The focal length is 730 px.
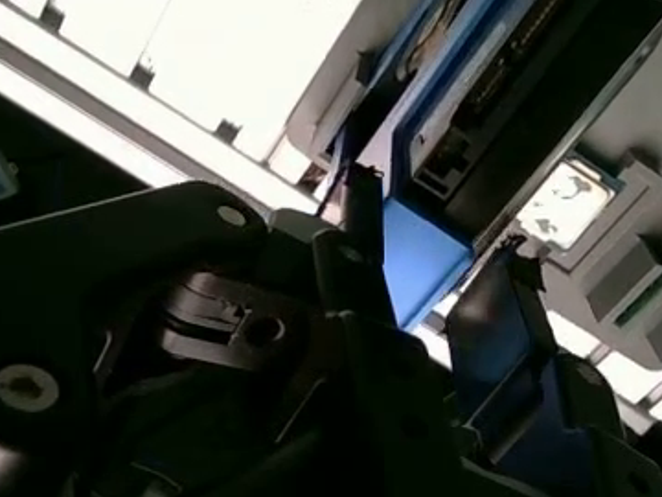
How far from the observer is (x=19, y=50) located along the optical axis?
0.983 ft

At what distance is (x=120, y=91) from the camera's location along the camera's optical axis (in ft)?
0.99

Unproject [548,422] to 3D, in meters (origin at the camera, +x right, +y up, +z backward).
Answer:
(0.033, -0.026, -0.106)

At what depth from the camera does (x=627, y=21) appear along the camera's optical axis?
0.13m

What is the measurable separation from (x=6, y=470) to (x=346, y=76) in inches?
9.46

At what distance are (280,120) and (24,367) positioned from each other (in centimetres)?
24.0

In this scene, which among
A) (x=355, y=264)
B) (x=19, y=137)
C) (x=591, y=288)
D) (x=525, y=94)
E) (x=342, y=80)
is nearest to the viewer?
(x=355, y=264)

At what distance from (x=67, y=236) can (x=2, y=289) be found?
14 millimetres

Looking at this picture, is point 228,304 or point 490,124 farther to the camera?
point 490,124

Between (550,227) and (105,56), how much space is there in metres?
0.19

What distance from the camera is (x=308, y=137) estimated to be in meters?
0.30

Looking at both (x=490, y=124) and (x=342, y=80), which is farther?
(x=342, y=80)

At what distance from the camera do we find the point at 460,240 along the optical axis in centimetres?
14.2

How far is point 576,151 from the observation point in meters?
0.29

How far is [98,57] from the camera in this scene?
0.30 metres

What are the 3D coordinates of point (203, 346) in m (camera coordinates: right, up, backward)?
(-0.018, -0.014, -0.104)

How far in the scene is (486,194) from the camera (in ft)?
0.47

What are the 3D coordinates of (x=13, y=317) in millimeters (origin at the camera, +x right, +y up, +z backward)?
(-33, -7, -76)

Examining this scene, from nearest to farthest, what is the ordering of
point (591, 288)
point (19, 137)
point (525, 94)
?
point (525, 94) → point (591, 288) → point (19, 137)

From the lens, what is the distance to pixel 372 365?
8.7 centimetres

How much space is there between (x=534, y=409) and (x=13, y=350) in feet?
0.25

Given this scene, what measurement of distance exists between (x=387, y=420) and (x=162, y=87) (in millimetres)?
248

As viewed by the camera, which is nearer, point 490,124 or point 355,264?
point 355,264
